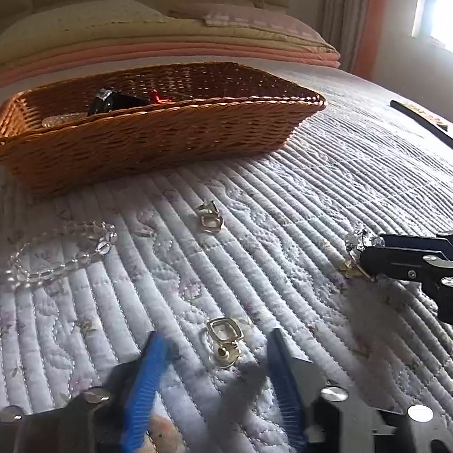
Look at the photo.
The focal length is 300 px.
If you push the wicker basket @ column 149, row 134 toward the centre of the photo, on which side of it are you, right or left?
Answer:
left
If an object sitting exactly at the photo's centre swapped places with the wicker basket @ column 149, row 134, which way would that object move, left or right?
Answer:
left
